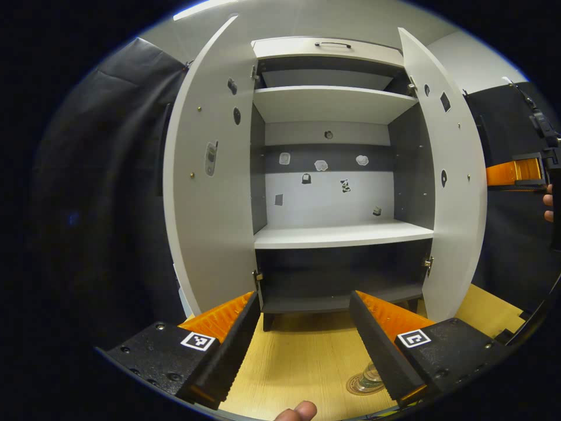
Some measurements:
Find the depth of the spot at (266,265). 58.1 centimetres.
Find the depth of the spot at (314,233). 48.0 centimetres.
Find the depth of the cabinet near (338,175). 63.9 centimetres.
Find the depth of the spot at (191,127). 17.5 centimetres.
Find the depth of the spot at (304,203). 66.5 centimetres.
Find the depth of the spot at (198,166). 20.0 centimetres.
